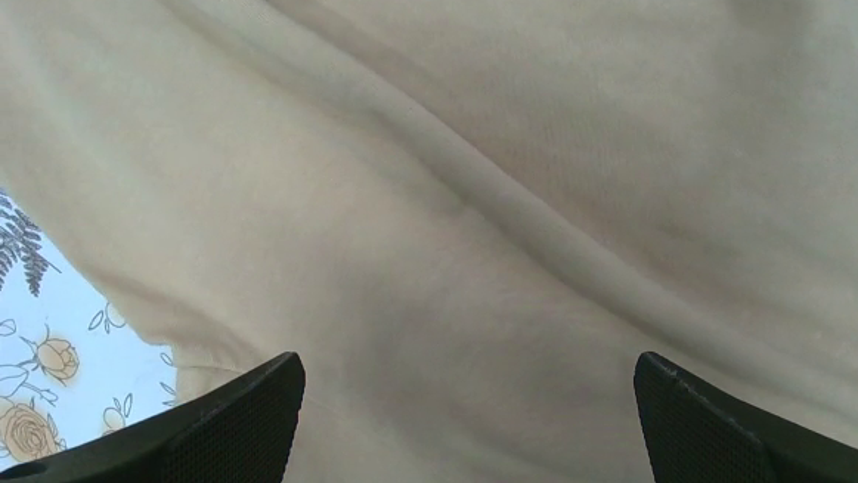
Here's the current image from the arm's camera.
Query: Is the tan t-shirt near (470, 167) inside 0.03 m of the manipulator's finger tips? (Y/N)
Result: N.
